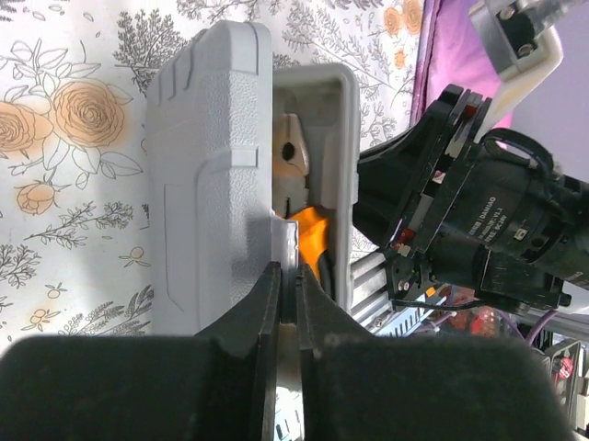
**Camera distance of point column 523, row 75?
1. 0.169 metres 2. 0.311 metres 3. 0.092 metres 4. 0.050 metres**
1

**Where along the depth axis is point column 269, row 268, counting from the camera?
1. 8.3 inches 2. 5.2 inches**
2

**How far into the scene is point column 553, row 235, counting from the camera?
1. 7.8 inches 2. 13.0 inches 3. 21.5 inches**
1

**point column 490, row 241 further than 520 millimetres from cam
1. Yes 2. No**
2

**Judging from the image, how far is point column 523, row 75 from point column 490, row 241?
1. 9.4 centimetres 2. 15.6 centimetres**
1

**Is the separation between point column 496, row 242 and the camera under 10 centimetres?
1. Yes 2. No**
2

